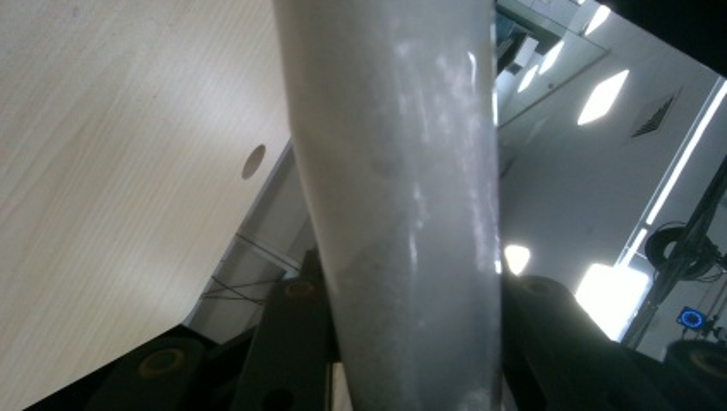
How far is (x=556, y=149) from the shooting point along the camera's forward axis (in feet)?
11.185

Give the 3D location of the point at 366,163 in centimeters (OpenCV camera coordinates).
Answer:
(0.1, -0.7, 6.1)

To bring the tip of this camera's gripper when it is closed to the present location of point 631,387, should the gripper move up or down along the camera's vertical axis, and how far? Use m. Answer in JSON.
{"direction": "down", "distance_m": 0.020}

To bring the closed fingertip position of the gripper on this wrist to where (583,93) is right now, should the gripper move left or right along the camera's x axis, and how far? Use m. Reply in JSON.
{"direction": "right", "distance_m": 2.075}

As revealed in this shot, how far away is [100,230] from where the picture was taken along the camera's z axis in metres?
0.260

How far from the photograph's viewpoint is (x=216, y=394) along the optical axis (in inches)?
2.52

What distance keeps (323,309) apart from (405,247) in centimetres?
2.2

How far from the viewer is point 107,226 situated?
26.4 cm

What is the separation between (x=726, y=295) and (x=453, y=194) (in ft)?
10.272

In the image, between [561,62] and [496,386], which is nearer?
[496,386]

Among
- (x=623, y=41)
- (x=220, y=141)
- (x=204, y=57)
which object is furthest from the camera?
(x=623, y=41)

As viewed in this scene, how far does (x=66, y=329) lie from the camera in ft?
0.941

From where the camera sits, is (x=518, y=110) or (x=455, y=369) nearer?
(x=455, y=369)

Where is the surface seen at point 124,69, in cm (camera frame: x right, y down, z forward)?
(-13.2, -7.6, 20.5)

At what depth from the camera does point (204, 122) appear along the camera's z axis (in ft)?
1.028

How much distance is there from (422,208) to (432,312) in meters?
0.019

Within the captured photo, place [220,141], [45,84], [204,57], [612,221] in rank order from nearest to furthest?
1. [45,84]
2. [204,57]
3. [220,141]
4. [612,221]

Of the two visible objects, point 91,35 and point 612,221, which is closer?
point 91,35

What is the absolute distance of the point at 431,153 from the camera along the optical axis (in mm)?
61

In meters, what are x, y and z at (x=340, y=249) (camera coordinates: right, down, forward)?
(-0.004, 0.008, 0.066)

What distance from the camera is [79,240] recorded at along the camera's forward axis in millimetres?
246

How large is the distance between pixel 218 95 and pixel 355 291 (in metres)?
0.292

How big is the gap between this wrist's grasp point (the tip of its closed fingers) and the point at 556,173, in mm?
3651

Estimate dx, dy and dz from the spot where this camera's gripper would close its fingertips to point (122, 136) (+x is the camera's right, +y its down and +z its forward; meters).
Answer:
(-0.159, -0.050, 0.119)

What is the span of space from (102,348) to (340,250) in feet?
1.334

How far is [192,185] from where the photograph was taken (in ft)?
1.159

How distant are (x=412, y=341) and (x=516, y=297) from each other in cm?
2.4
